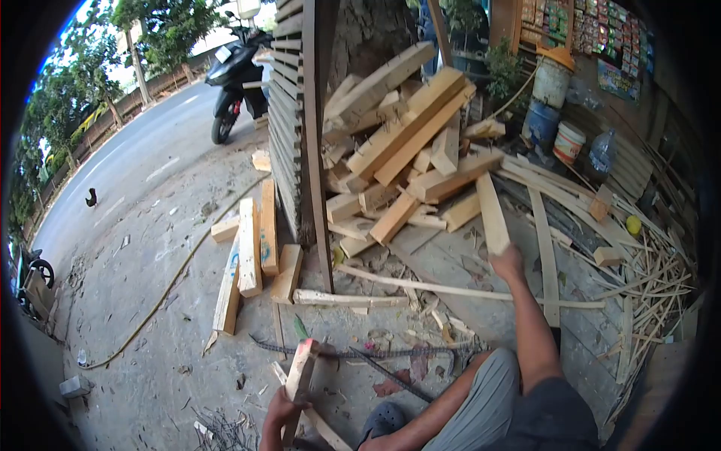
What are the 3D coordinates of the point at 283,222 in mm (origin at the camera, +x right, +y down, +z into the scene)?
(-402, -23, 1158)

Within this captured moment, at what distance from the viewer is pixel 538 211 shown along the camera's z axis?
0.86 m

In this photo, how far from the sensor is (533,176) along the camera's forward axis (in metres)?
1.06

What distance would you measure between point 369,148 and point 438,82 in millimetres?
325

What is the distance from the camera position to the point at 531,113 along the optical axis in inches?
52.00

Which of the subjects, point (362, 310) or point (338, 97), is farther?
point (362, 310)

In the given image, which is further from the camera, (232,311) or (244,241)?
(244,241)

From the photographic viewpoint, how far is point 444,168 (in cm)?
65.4

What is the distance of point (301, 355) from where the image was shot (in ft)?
2.00

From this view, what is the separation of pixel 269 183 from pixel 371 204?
556 mm

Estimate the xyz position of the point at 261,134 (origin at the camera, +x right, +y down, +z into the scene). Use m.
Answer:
(-0.922, -0.861, 1.897)

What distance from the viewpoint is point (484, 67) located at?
1511mm

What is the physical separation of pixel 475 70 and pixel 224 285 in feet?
7.86

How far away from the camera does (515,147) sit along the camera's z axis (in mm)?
1312

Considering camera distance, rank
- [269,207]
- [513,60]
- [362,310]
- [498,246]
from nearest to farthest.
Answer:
[498,246], [362,310], [269,207], [513,60]

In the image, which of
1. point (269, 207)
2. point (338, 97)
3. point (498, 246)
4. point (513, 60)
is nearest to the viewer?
point (498, 246)

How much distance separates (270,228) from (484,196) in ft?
2.77

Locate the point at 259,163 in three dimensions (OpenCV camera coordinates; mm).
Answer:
(-656, -410, 1363)

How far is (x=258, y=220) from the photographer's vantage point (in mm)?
982

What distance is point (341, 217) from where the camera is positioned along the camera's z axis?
0.85 m

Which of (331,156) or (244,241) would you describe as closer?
(331,156)

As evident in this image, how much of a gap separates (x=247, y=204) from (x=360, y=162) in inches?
23.96

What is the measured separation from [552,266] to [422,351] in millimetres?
623
